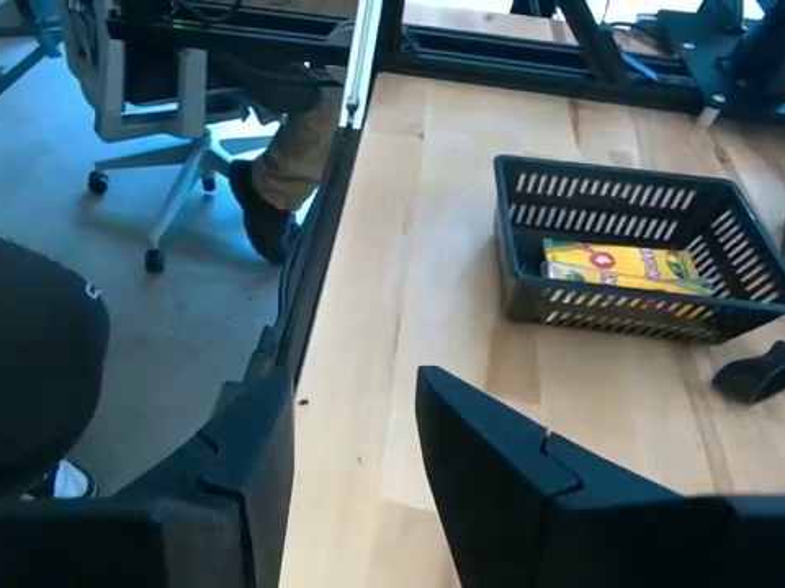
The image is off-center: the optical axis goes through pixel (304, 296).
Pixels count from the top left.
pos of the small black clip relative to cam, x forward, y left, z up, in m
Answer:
(0.285, -0.237, -0.046)
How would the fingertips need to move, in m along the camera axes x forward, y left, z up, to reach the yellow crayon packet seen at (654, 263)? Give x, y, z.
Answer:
(0.226, -0.205, 0.037)
